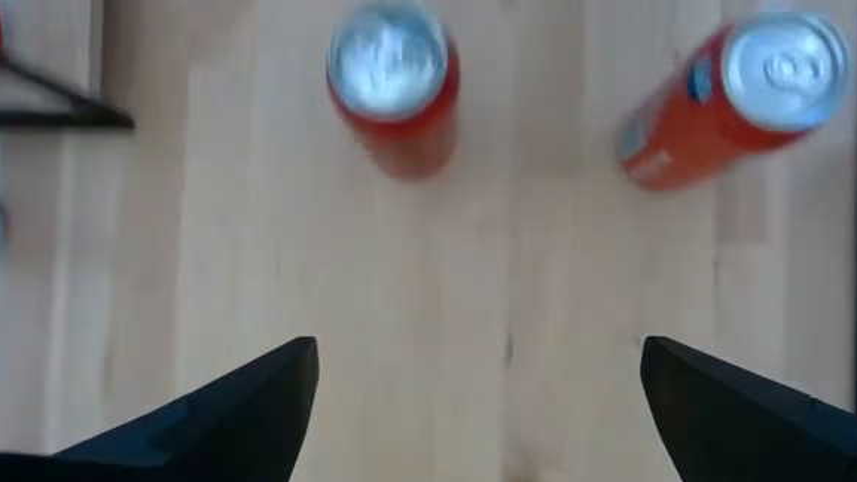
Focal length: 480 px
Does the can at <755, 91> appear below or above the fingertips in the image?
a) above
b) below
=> a) above
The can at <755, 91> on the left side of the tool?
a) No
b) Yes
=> a) No
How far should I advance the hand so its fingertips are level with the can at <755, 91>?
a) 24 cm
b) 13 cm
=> b) 13 cm
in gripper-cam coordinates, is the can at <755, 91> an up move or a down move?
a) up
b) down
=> a) up
